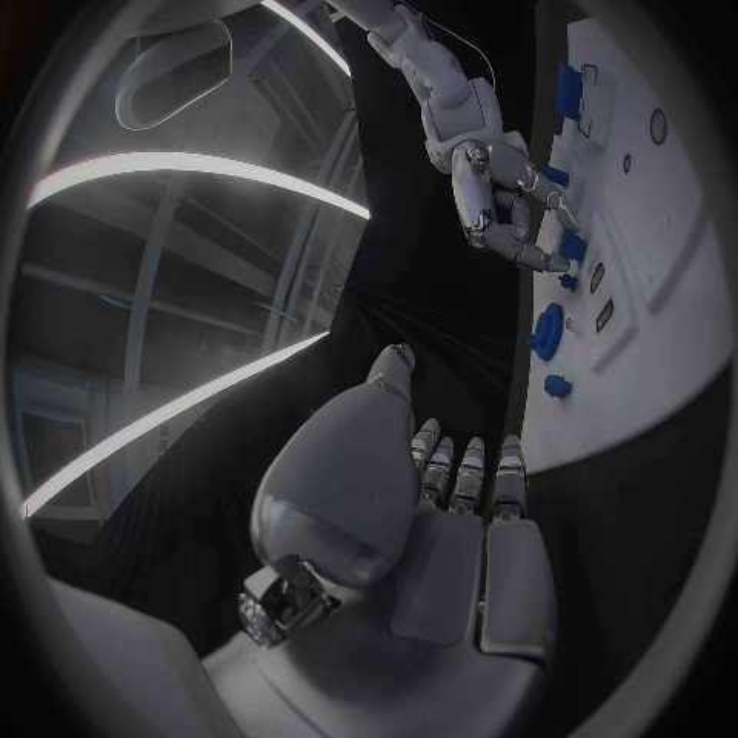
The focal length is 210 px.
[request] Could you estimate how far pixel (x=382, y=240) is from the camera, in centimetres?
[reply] 148.1 cm.
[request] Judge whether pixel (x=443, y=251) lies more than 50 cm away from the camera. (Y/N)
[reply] Y.
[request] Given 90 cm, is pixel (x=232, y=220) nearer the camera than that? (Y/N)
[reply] N.
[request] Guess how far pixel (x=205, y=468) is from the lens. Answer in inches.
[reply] 23.6 in.
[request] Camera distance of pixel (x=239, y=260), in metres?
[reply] 1.754 m.
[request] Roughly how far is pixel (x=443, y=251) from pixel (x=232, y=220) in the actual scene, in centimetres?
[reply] 206.7 cm.
